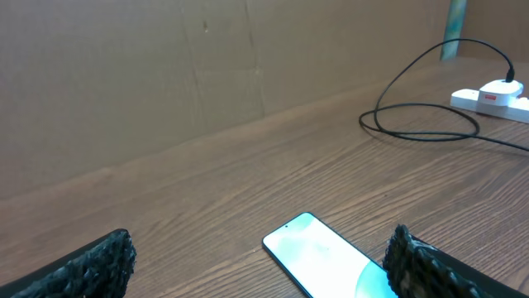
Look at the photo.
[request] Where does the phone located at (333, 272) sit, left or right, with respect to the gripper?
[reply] right
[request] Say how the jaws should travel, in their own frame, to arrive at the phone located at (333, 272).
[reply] 0.068 meters to the right, then 0.154 meters down, then 0.114 meters forward
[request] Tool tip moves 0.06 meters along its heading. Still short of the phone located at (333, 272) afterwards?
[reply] yes
